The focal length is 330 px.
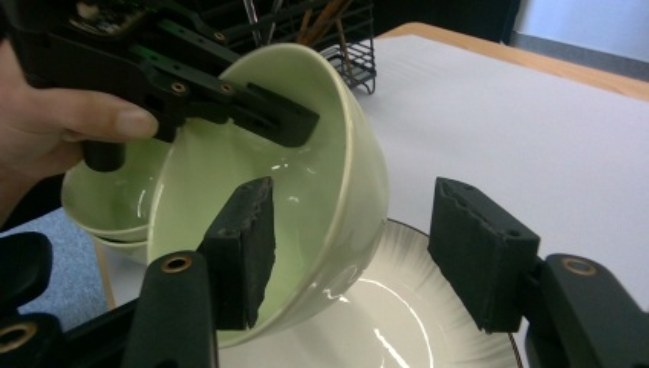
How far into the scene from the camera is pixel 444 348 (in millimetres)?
187

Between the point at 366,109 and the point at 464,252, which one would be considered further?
the point at 366,109

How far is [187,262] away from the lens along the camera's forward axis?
6.3cm

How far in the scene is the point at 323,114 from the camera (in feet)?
0.554

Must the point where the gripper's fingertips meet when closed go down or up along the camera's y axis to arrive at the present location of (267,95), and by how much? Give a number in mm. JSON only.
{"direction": "up", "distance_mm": 50}

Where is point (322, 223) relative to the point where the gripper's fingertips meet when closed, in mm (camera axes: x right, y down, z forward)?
(-9, 15, 65)

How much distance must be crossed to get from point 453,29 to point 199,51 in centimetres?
149.7

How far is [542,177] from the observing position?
0.286 metres

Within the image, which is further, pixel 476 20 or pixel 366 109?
pixel 476 20

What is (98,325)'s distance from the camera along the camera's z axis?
0.060 m

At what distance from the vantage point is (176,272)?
6.1 centimetres

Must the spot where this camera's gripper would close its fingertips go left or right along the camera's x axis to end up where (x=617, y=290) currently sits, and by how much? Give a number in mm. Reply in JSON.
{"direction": "right", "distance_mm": 44}

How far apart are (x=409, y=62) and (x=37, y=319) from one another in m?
0.486

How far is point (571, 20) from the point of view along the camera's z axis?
1.504m

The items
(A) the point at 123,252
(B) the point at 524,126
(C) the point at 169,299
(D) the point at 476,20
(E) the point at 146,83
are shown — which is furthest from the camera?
(D) the point at 476,20

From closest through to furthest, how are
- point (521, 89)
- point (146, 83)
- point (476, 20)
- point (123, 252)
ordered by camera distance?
point (146, 83) → point (123, 252) → point (521, 89) → point (476, 20)

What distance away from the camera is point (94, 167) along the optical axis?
211mm

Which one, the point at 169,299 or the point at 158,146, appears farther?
the point at 158,146

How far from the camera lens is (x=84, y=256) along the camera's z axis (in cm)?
123.1

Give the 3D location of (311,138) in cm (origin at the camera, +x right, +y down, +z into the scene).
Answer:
(-0.6, -2.4, 18.1)

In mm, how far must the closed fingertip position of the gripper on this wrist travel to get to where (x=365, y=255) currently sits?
27

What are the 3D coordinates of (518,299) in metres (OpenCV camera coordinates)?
(0.043, 0.026, 0.073)

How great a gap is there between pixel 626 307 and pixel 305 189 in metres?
0.146

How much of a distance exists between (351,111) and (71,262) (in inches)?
58.60

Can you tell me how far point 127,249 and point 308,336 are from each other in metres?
0.130

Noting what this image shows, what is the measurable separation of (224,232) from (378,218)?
76 millimetres

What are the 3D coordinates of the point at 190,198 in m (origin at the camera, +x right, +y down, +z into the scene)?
(-0.071, 0.008, 0.179)
